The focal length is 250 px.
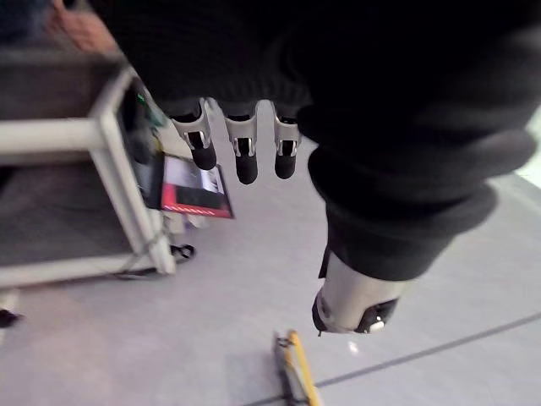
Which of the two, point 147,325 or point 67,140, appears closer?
point 67,140

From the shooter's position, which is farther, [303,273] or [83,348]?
[303,273]

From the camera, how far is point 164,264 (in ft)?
2.420

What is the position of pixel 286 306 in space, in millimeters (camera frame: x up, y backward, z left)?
(-286, -771, -25)

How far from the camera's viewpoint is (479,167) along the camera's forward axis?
0.046m

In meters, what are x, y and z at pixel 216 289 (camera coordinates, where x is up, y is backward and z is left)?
(-0.240, -0.788, 0.190)

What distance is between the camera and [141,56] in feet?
0.217

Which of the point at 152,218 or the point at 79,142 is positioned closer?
the point at 79,142

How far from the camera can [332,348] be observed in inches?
27.29

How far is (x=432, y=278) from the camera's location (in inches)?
32.19

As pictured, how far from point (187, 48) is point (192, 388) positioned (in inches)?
28.32

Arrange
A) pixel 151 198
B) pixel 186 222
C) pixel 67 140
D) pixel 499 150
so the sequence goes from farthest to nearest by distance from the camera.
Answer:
1. pixel 186 222
2. pixel 151 198
3. pixel 67 140
4. pixel 499 150

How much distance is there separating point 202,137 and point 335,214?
4.23 inches

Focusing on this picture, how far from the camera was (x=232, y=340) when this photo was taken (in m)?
0.681

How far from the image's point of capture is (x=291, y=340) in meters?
0.589

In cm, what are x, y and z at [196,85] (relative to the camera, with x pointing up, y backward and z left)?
(3.3, -6.5, 2.1)

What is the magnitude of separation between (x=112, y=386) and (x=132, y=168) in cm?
49.9

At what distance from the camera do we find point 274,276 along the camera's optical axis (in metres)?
0.847

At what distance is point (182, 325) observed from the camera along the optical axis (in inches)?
27.41

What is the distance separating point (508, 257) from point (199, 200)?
44.80 inches

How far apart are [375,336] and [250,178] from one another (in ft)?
2.244

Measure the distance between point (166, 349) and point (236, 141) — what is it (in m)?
0.668

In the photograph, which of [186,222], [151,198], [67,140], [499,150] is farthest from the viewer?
[186,222]
